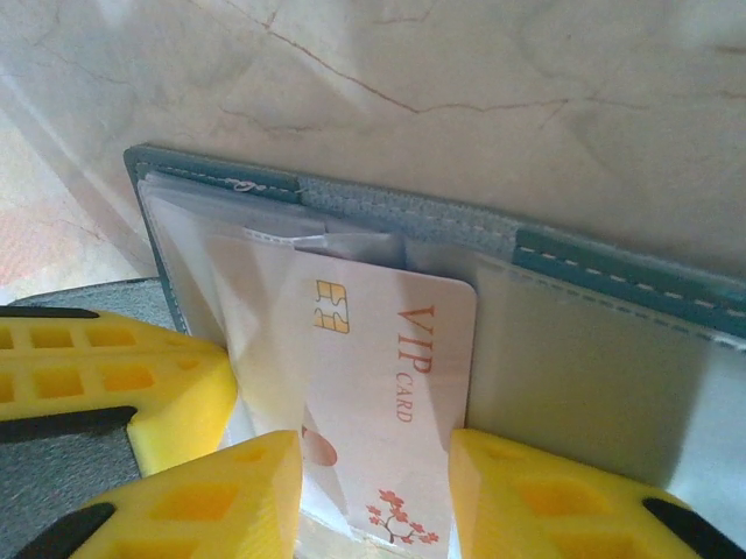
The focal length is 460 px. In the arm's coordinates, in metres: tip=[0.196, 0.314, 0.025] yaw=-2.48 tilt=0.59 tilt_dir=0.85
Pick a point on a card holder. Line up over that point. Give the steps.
Card holder: at (610, 366)
Where the gripper would land: (389, 434)
Gap right in the picture ~ 0.035 m
Gap up in the picture ~ 0.031 m
Picture right, in the arm's axes = (cos(yaw), sin(yaw)) = (cos(-2.48), sin(-2.48)) = (-0.789, -0.614)
Picture up, in the arm's axes = (-sin(yaw), cos(yaw)) = (0.614, -0.789)
Move = gap right * picture right + gap up * picture up = 0.035 * (-0.789, -0.614) + 0.031 * (0.614, -0.789) = (-0.009, -0.046) m
Goal = tip + move = (0.196, 0.314) + (-0.009, -0.046) = (0.187, 0.268) m
Length of the move = sqrt((-0.009)**2 + (-0.046)**2) = 0.047 m
Already lined up (within 0.02 m)? 0.047 >= 0.02, so no
